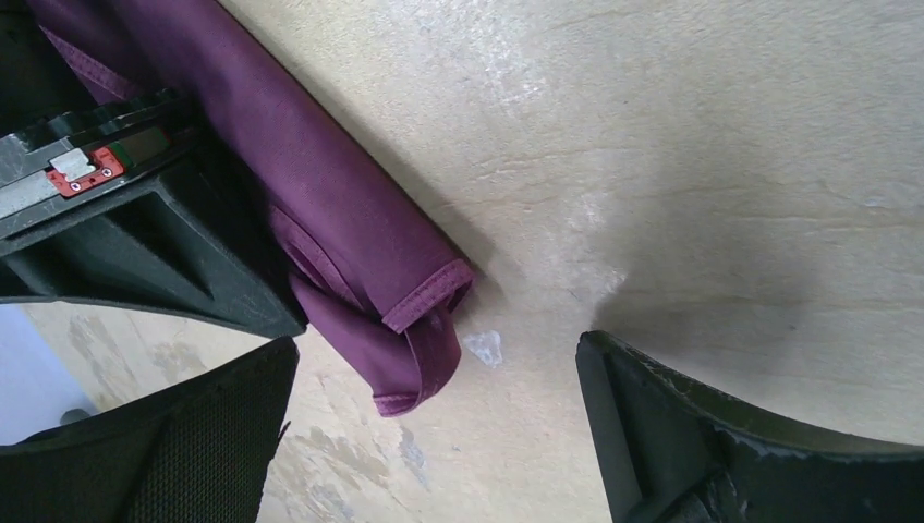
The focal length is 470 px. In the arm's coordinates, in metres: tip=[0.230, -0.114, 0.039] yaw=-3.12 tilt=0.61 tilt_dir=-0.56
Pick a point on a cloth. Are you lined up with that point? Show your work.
Cloth: pixel (383, 277)
Spot straight below the gripper: (487, 301)
Offset right in the picture ≈ -0.025 m
Offset up in the picture ≈ 0.016 m
Picture right, in the arm's axes = (cos(yaw), sin(yaw)) = (cos(-3.12), sin(-3.12)) = (-1.000, -0.022)
Picture up, in the arm's axes = (-sin(yaw), cos(yaw)) = (0.022, -1.000)
Move = offset right × picture right + offset up × picture up = -0.025 × (-1.000, -0.022) + 0.016 × (0.022, -1.000) = (0.025, -0.015) m
New position = tip + move = (0.230, -0.114) + (0.025, -0.015) = (0.255, -0.129) m
Distance to move = √(0.025² + (-0.015)²) = 0.029 m
Lined up (within 0.02 m)? 0.029 ≥ 0.02, so no
